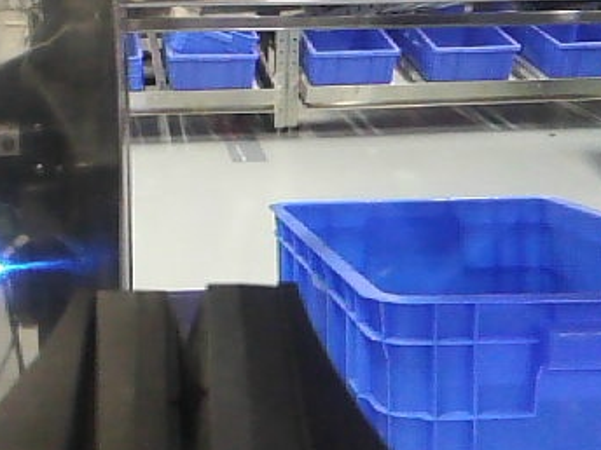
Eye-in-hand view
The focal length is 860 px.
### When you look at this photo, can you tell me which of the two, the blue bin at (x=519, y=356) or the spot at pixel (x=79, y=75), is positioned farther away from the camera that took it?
Probably the blue bin at (x=519, y=356).

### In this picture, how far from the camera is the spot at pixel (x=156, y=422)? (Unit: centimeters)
That's 9.1 centimeters.

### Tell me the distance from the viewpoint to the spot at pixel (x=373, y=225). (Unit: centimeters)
Roughly 82.3 centimeters.

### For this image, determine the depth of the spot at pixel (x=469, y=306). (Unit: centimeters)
Around 53.9 centimeters.

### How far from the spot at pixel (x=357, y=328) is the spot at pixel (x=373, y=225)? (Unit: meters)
That's roughly 0.247 meters.

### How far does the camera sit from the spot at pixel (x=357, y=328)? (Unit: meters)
0.587 meters.

